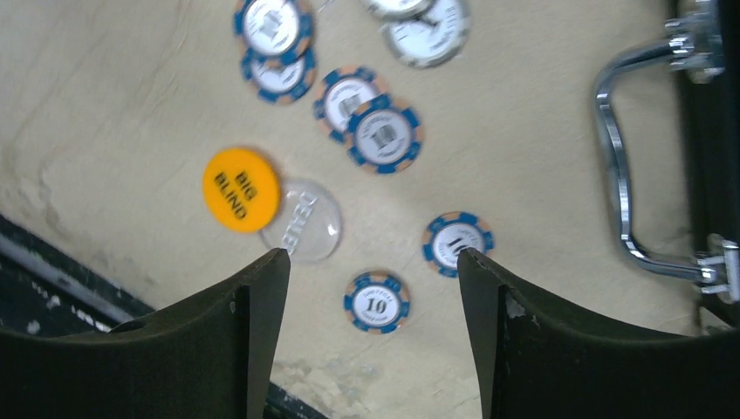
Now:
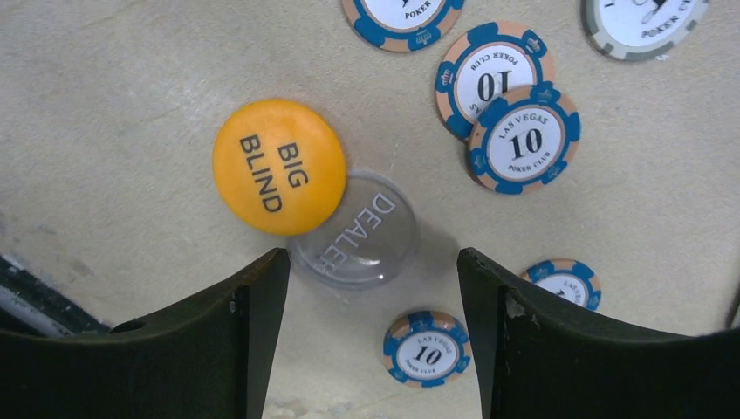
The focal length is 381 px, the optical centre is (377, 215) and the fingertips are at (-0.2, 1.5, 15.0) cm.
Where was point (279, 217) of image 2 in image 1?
[246, 221]
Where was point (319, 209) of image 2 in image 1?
[267, 211]
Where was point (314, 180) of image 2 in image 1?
[259, 192]
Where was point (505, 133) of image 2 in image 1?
[366, 133]
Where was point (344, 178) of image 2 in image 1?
[277, 187]
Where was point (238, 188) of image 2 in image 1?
[221, 208]
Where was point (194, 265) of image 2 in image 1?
[210, 267]
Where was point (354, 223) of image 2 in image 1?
[294, 215]
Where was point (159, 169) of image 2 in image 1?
[178, 207]
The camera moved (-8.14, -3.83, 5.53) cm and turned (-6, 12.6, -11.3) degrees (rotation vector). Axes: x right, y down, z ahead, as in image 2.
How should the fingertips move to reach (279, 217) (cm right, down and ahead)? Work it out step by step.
In image 1: (246, 221)
Lens distortion: small
Without the rotation = (246, 221) rotated by (6, -12.6, 11.3) degrees = (148, 142)
Parallax in x = 148 - 279 = -131 px
Pixels from centre = 148 - 377 = -229 px
Depth = (focal length * move right - pixels from centre * move ahead) / parallax = (381 * (-8.14) - (-229) * 5.53) / (-131) = (-3101.34 - (-1266.37)) / (-131) = -1834.97 / (-131) = 14.0 cm
Right of the camera = (x - centre x) * depth / focal length = (279 - 377) * 14.0 / 381 = -3.6 cm
Down from the camera = (y - centre y) * depth / focal length = (217 - 215) * 14.0 / 381 = 0.1 cm
Offset = (right, down, depth) - fingertips = (-3.6, 0.1, 14.0) - (-0.2, 1.5, 15.0) = (-3.4, -1.4, -1.0) cm
Between the fingers? maybe
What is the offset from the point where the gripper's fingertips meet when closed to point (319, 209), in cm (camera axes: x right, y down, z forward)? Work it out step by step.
In image 1: (267, 211)
Lens distortion: small
Without the rotation = (267, 211) rotated by (6, -12.6, 11.3) degrees = (175, 136)
Parallax in x = 175 - 319 = -144 px
Pixels from centre = 175 - 377 = -202 px
Depth = (focal length * move right - pixels from centre * move ahead) / parallax = (381 * (-8.14) - (-202) * 5.53) / (-144) = (-3101.34 - (-1117.06)) / (-144) = -1984.28 / (-144) = 13.8 cm
Right of the camera = (x - centre x) * depth / focal length = (319 - 377) * 13.8 / 381 = -2.1 cm
Down from the camera = (y - centre y) * depth / focal length = (209 - 215) * 13.8 / 381 = -0.2 cm
Offset = (right, down, depth) - fingertips = (-2.1, -0.2, 13.8) - (-0.2, 1.5, 15.0) = (-1.9, -1.7, -1.2) cm
Between the fingers? no
